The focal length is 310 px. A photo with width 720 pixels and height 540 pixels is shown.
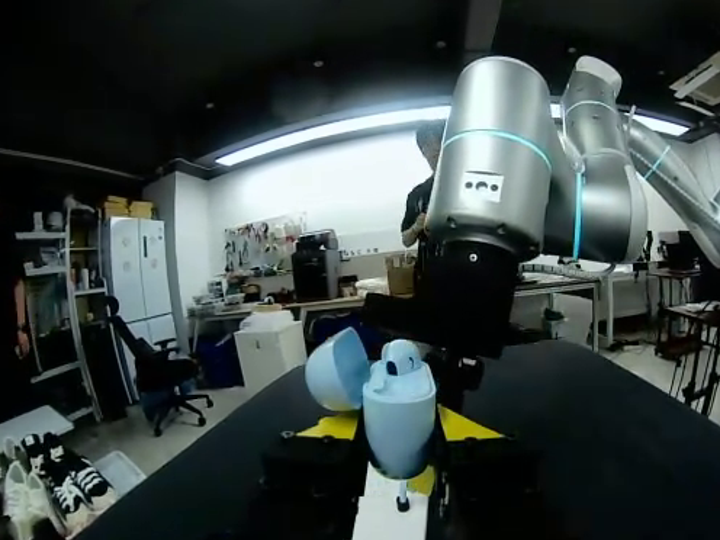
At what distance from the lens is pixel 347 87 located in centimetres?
286.2

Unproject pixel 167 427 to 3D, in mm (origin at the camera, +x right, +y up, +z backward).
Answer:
(-1586, -1178, -1844)

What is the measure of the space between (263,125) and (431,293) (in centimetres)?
352.6

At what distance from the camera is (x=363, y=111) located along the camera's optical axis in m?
2.75

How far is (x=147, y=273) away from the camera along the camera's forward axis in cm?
281.0

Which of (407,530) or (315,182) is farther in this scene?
(315,182)

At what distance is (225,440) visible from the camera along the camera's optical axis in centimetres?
37.2

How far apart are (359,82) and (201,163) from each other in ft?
7.31

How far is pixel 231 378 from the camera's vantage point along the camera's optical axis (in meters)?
2.76

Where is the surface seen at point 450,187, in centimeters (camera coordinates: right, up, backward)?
(6.3, 5.9, -20.5)

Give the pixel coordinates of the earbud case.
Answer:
(398, 418)

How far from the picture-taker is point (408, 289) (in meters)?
2.48

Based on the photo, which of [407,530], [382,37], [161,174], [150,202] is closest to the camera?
[407,530]

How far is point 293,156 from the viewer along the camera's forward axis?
3.51 meters

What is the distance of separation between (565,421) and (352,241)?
3.04m

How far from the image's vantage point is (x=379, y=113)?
2.69 metres

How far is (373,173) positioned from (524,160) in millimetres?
3212

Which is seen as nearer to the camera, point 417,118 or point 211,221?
point 417,118
